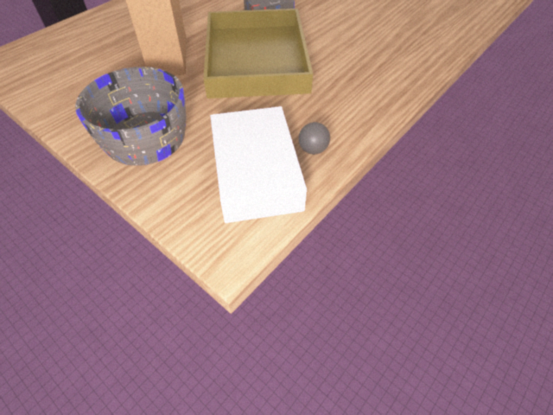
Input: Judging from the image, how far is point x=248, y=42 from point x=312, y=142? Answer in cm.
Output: 30.4 centimeters.
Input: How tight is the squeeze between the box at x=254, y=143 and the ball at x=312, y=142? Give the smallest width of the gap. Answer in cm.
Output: 1.5 centimeters.
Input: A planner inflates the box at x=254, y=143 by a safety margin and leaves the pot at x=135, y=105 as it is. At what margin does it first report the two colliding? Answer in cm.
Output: 3.4 centimeters.
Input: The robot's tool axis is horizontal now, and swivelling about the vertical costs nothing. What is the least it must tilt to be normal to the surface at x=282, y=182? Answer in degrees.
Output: 90°.
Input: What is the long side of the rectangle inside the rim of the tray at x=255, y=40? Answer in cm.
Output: 19.7 centimeters.
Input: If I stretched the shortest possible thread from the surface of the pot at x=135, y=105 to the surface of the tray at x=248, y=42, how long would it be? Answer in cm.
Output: 5.3 centimeters.
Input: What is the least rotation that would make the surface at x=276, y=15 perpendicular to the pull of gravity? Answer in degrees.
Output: 90°.
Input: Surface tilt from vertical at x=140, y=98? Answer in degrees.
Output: 12°.
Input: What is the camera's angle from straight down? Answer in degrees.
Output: 37°.
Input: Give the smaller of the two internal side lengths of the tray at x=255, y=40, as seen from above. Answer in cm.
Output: 15.4 centimeters.
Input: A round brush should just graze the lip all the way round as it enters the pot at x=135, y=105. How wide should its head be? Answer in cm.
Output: 12.5 centimeters.
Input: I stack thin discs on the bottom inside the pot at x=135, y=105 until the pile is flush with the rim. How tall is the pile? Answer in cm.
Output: 6.6 centimeters.
